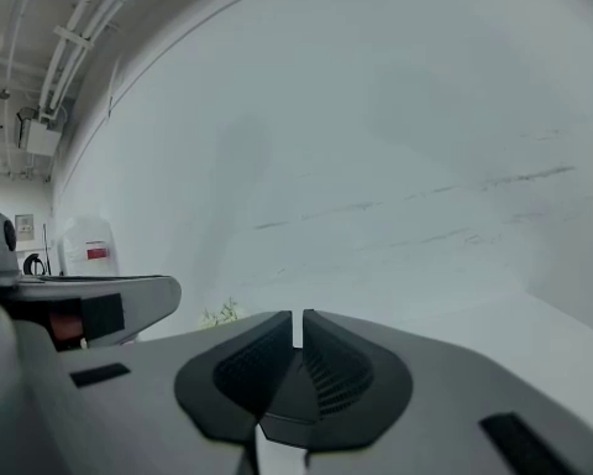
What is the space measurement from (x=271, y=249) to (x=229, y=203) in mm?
190

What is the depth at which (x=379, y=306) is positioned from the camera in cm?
43.3

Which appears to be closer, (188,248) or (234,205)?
(234,205)

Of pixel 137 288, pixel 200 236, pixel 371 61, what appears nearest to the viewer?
pixel 137 288

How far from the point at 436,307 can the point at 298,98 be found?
2.123 ft

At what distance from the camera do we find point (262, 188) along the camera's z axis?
493mm

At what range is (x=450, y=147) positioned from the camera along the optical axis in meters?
0.330

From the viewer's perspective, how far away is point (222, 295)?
58.8 centimetres

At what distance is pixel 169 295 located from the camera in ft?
0.352

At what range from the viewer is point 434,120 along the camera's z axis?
1.086ft

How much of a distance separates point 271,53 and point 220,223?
572 mm

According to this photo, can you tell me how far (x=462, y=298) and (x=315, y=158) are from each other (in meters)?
0.505

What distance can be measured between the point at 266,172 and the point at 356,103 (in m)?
0.295

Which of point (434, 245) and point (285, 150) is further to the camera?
point (285, 150)

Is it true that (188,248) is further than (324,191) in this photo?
Yes

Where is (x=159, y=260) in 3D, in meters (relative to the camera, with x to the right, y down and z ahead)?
(-0.577, 0.106, 0.692)

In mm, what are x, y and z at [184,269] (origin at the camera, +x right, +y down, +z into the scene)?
(-416, 123, 638)

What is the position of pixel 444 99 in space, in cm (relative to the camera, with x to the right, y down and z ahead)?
(36.1, -32.5, 31.2)

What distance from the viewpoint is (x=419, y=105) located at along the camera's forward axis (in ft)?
1.103

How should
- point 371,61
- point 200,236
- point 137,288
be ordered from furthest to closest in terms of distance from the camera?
point 200,236 > point 371,61 > point 137,288

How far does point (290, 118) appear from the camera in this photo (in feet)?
1.449

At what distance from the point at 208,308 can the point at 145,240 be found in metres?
0.453

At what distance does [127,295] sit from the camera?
2.89 inches
